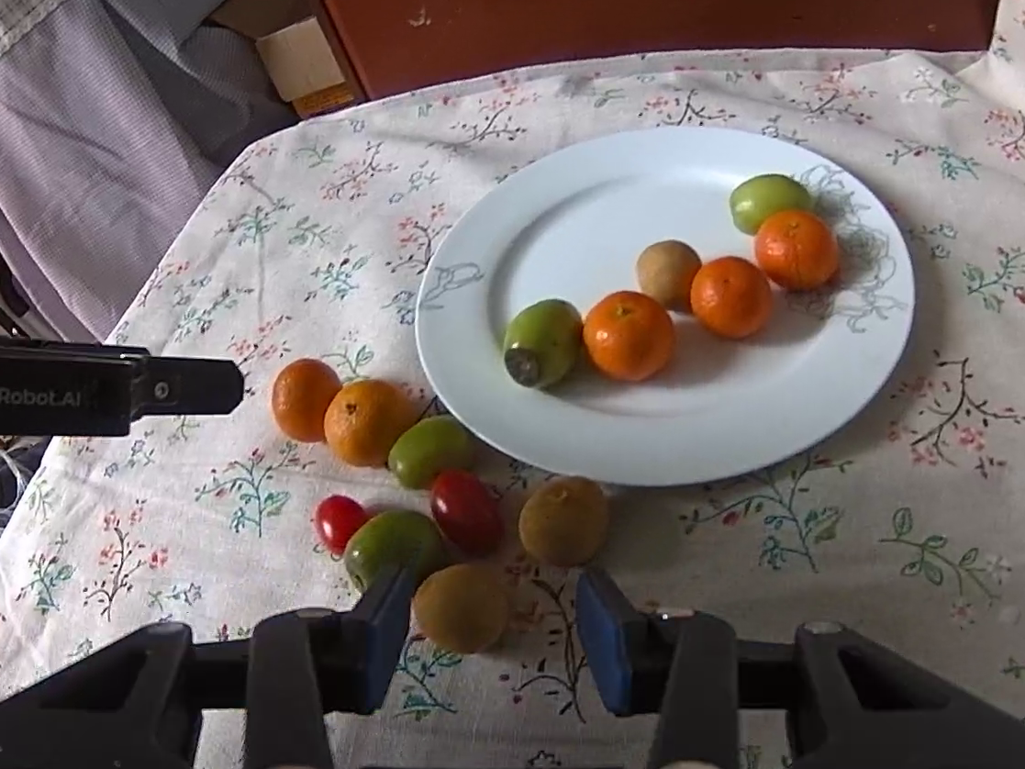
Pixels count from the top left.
Q: Sweeping sideways from the photo's centre, which direction gets you to the tan round fruit at (669, 266) before you hit the edge, right or left? Format: JSON
A: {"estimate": "right"}
Q: If you numbered the orange at (628, 328) and the green fruit at (434, 444) from left to right, which would get number 1: the orange at (628, 328) or the green fruit at (434, 444)? Format: JSON
A: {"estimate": "the green fruit"}
Q: Sorting the image centre and the tan round fruit at (669, 266) by x ascending, which comes first, the centre or the object? Format: JSON
A: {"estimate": "the centre"}
Q: To shift the view from the orange at (628, 328) toward the green fruit at (434, 444), should the camera pan right or left? Format: JSON
A: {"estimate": "left"}
